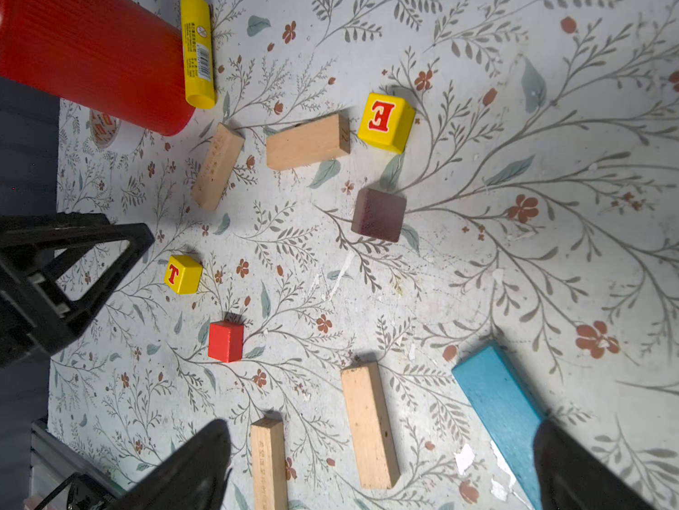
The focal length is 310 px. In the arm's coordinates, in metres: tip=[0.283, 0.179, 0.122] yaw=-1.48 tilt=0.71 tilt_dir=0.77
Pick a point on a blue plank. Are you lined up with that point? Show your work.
Blue plank: pixel (500, 402)
Where the gripper would land if lowered vertically: (458, 363)
Offset right in the image ≈ 0.023 m
Offset up in the image ≈ -0.018 m
Image right, in the arm's axes = (cos(yaw), sin(yaw)) = (cos(-1.48), sin(-1.48)) = (0.091, -0.996)
Image up, in the arm's axes = (-sin(yaw), cos(yaw)) = (0.996, 0.091)
Move = offset right × image right + offset up × image up = 0.023 × (0.091, -0.996) + (-0.018) × (0.996, 0.091) = (-0.016, -0.025) m
Target = tip + move = (0.283, 0.179) + (-0.016, -0.025) = (0.267, 0.154) m
Distance to move = √((-0.016)² + (-0.025)²) = 0.030 m
Lined up (within 0.02 m)? 0.030 ≥ 0.02, so no
